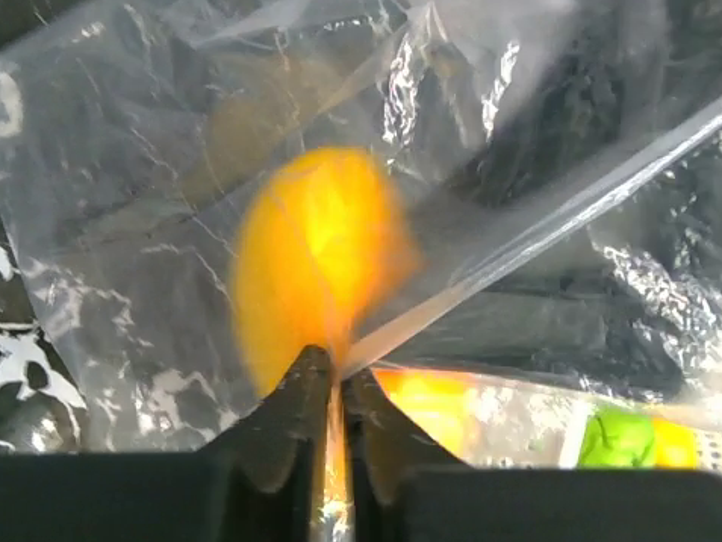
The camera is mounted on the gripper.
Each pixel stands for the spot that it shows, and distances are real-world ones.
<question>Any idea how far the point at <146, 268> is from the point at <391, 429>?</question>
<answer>It's about 14.6 cm.</answer>
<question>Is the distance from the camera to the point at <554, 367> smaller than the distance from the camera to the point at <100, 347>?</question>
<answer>yes</answer>
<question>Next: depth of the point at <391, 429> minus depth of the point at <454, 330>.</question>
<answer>Around -6.4 cm, I think.</answer>
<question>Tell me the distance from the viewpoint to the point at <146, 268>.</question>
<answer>About 20.8 cm from the camera.</answer>
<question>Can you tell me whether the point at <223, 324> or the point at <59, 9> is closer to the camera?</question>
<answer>The point at <59, 9> sits closer.</answer>
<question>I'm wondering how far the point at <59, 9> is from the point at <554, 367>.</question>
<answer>They're about 18.9 cm apart.</answer>
